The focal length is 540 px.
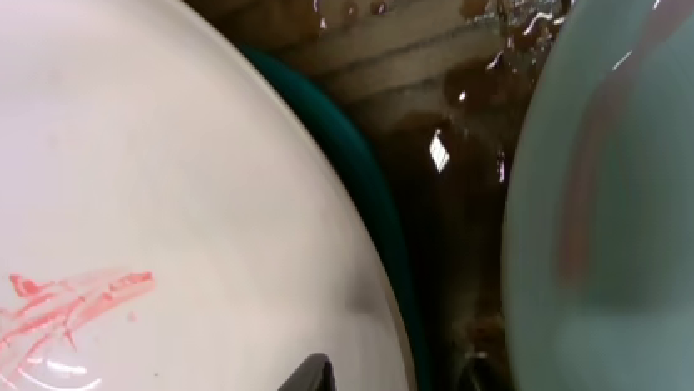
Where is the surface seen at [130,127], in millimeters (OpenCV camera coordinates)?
(-45, -14, 119)

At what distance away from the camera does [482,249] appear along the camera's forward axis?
0.375 feet

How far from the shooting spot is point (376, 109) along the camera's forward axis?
116mm

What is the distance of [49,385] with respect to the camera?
148 millimetres

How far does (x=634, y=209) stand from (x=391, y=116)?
5.2cm

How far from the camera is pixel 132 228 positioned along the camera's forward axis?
12.6cm

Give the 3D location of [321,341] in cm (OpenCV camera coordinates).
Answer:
(-0.5, 3.0, 11.4)

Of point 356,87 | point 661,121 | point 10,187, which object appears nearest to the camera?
point 661,121

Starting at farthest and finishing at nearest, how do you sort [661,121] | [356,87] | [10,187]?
[10,187]
[356,87]
[661,121]

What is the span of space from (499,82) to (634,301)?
5.1cm

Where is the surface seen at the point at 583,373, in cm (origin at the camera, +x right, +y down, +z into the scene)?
(4.8, 3.6, 10.7)

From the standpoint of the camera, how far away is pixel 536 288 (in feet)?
0.351

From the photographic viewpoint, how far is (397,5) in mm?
110

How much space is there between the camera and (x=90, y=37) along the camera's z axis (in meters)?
0.115

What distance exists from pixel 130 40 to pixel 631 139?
0.100 m

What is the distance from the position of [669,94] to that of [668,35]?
0.011m

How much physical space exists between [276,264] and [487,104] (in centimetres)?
5.4

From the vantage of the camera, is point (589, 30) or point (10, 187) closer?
point (589, 30)

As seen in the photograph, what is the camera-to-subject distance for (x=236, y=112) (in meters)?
0.107

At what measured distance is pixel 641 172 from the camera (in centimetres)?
9.8

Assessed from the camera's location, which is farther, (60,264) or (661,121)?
(60,264)

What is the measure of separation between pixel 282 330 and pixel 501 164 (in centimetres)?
5.8

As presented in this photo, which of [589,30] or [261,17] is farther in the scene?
[261,17]
